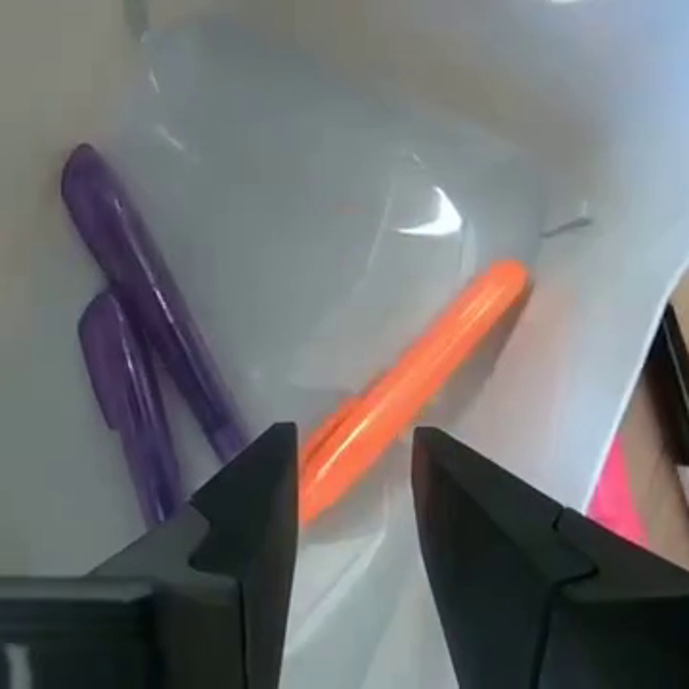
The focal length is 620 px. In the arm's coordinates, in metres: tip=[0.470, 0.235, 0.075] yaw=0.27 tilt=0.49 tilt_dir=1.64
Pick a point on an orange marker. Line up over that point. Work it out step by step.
Orange marker: pixel (412, 391)
Going straight down, the gripper lands at: (335, 452)
Offset right in the image: about 0.020 m
Offset up in the image: about 0.014 m
Image right, in the arm's axes = (cos(yaw), sin(yaw)) = (cos(0.27), sin(0.27)) = (0.964, 0.267)
Image up, in the arm's axes = (-sin(yaw), cos(yaw)) = (-0.267, 0.964)
Move = offset right * image right + offset up * image up = 0.020 * (0.964, 0.267) + 0.014 * (-0.267, 0.964) = (0.016, 0.019) m
New position = tip + move = (0.470, 0.235) + (0.016, 0.019) = (0.486, 0.254) m
Length of the move = sqrt(0.016^2 + 0.019^2) = 0.025 m
Lined up already (within 0.02 m)? 0.025 >= 0.02, so no
